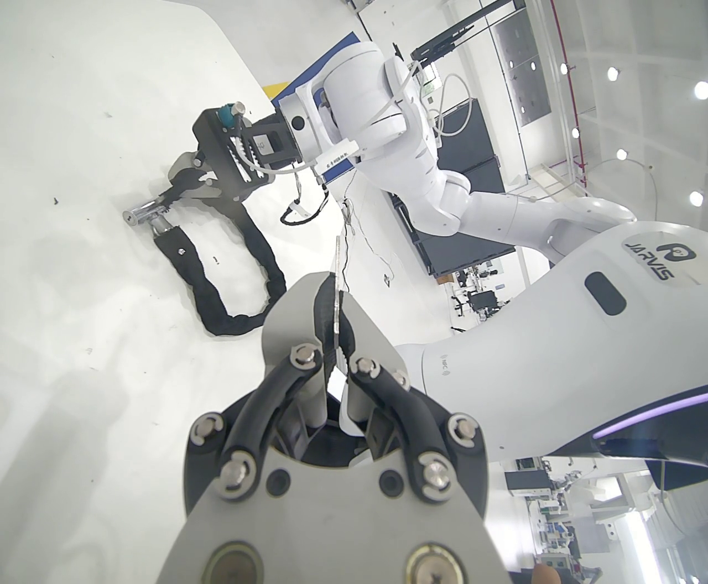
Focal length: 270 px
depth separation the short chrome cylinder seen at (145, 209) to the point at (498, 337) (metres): 0.10
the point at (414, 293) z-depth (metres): 3.72
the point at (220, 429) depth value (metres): 0.07
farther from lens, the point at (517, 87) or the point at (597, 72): point at (517, 87)
